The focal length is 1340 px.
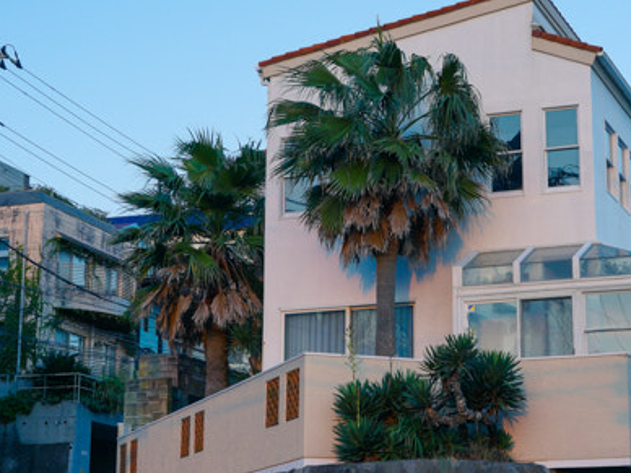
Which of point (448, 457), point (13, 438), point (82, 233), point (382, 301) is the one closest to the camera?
point (448, 457)

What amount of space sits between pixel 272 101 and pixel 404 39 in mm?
3488

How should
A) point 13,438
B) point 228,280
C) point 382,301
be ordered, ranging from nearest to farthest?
1. point 382,301
2. point 228,280
3. point 13,438

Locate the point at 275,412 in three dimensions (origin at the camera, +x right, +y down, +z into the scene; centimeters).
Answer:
(-69, 314, 2401)

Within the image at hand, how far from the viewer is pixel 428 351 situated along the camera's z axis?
23.0 m

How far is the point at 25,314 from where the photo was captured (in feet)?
191

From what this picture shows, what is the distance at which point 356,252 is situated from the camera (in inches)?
1029

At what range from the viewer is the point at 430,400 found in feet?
72.8

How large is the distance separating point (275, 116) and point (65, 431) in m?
28.7

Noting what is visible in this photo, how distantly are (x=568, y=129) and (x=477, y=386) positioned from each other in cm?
762

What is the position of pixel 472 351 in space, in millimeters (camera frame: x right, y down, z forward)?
(2639, 1931, 22275)

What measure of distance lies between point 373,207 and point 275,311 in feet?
17.0

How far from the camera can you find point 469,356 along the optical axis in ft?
72.5

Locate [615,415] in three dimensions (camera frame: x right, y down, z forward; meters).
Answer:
(5.01, 2.98, 22.00)

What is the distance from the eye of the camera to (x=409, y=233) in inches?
1016

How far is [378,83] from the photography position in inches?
1043

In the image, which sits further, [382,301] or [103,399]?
[103,399]

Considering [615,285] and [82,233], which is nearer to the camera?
[615,285]

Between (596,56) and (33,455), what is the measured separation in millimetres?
33915

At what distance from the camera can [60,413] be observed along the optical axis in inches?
2105

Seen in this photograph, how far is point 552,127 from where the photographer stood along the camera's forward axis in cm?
2750

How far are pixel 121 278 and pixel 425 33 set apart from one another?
38.8 m

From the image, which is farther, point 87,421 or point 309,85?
point 87,421
